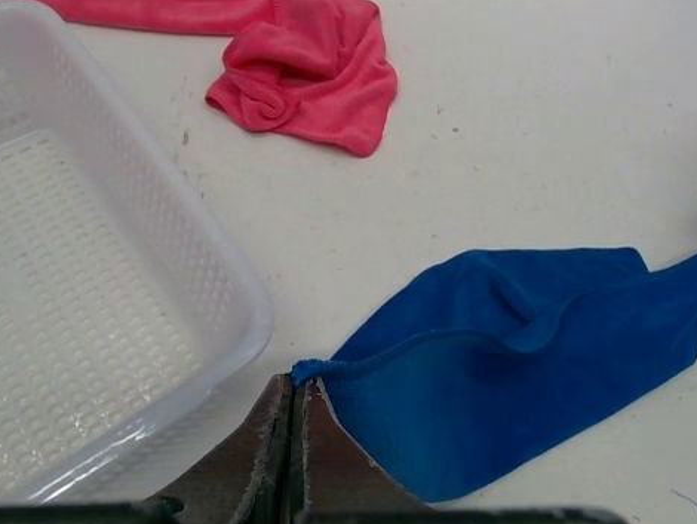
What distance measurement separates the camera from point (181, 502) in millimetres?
71

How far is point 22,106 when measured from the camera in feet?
1.569

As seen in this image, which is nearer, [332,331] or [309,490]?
[309,490]

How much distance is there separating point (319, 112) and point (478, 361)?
0.897 feet

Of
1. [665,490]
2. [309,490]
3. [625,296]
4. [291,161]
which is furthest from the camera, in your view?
[291,161]

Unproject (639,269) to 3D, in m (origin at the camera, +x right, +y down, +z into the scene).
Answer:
(0.256, 0.007, 0.513)

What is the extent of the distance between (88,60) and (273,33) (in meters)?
0.178

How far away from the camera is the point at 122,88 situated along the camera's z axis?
53.9 centimetres

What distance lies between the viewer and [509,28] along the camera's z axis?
2.124ft

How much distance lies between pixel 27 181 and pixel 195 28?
0.226m

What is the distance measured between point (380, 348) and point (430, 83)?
0.293m

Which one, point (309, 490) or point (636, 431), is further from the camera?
point (636, 431)

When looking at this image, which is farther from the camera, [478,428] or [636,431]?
[636,431]

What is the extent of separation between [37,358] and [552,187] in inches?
18.14

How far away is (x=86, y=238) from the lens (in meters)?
0.457

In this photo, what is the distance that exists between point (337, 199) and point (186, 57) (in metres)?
0.215

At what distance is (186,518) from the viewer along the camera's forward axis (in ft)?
0.207

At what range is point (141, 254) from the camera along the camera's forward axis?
455 millimetres

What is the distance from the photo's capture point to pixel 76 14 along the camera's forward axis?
0.565m

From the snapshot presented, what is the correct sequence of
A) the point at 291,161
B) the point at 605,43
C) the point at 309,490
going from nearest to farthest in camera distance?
the point at 309,490
the point at 291,161
the point at 605,43

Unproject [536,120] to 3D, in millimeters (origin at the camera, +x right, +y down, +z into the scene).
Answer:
(187, -140, 588)

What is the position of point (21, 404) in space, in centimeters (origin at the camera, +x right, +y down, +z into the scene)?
(-22.9, 10.0, 39.1)

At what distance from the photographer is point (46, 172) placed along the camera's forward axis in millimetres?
481
